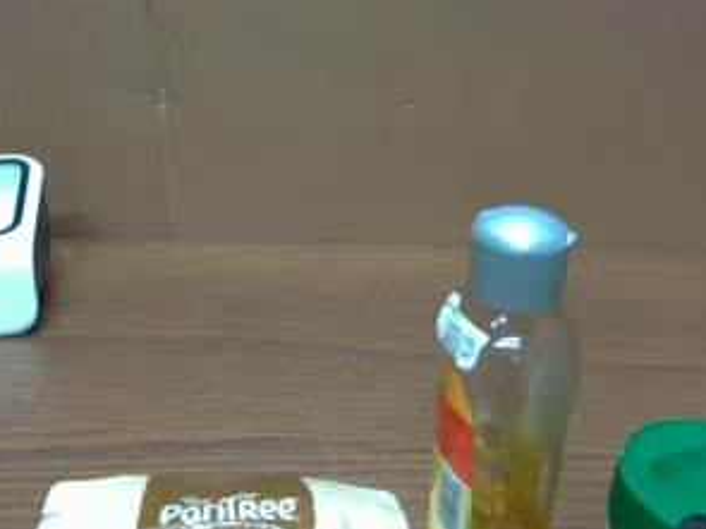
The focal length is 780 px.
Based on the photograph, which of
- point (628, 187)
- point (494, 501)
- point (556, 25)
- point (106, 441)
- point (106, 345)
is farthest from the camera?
point (628, 187)

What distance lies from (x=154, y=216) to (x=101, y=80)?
117 millimetres

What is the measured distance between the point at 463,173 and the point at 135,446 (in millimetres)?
332

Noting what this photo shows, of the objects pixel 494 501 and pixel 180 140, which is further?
pixel 180 140

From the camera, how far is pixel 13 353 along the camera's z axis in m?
0.48

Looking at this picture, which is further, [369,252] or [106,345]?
[369,252]

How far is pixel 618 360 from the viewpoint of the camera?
1.587 ft

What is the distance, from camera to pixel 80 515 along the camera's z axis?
0.31 metres

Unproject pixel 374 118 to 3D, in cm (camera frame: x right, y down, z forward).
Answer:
(1.5, -11.1, 59.3)

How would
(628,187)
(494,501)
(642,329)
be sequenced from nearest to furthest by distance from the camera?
(494,501) < (642,329) < (628,187)

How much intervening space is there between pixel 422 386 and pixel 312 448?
0.280ft

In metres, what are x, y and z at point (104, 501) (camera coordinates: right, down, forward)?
(-0.103, 0.098, 0.313)

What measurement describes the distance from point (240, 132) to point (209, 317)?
15.9cm

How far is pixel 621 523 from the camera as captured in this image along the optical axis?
0.864 feet

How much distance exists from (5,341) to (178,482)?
0.748ft

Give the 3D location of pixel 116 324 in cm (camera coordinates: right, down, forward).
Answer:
(-16.0, 4.0, 51.2)

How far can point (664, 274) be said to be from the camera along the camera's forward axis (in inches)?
23.32

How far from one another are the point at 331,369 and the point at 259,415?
0.06 m

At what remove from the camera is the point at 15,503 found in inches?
14.03

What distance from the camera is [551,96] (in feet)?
1.90

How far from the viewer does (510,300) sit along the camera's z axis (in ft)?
0.80

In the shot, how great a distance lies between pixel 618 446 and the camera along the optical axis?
40.9 cm
